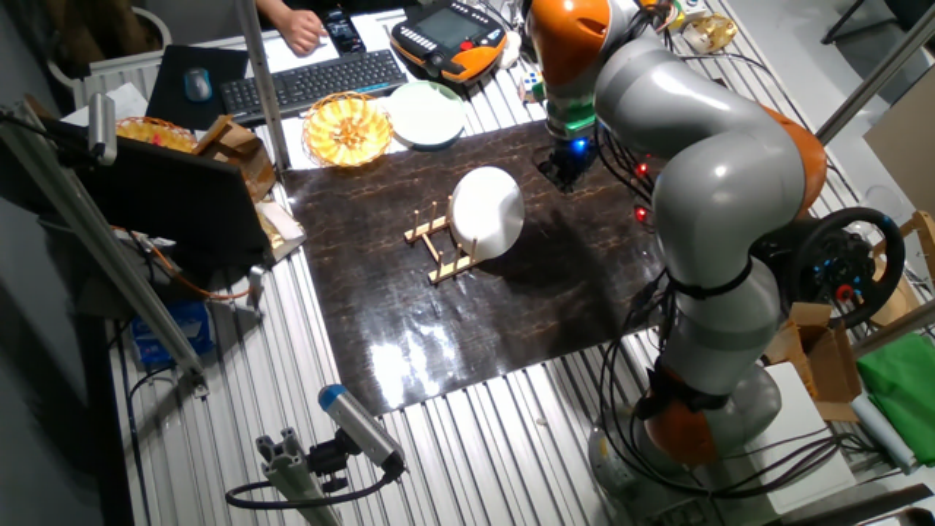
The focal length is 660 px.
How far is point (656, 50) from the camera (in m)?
0.90
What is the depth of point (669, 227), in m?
0.79
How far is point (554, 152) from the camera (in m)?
1.24
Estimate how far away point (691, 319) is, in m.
0.89
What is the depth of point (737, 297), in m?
0.83
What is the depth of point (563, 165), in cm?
127.2
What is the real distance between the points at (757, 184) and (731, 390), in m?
0.31
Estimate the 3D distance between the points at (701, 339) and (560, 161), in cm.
49.1
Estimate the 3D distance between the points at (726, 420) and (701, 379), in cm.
8.0
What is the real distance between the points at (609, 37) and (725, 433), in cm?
61.1
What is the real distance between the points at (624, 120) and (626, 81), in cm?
5.2
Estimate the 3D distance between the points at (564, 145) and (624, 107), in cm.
32.6
